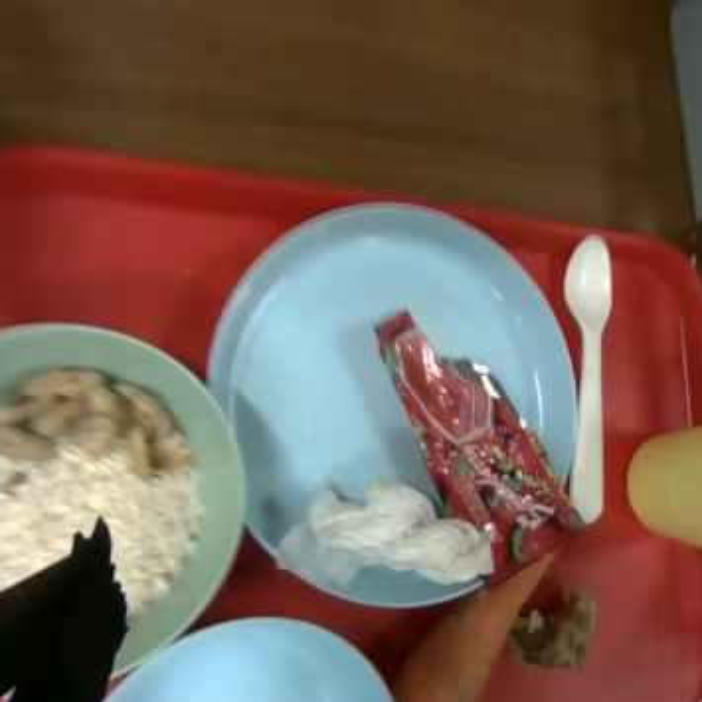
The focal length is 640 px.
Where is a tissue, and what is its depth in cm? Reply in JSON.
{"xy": [378, 538], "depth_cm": 26.1}
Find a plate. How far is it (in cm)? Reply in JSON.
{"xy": [291, 356], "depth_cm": 29.4}
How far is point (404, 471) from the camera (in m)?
0.310
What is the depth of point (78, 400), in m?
0.244
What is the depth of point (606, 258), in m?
0.369
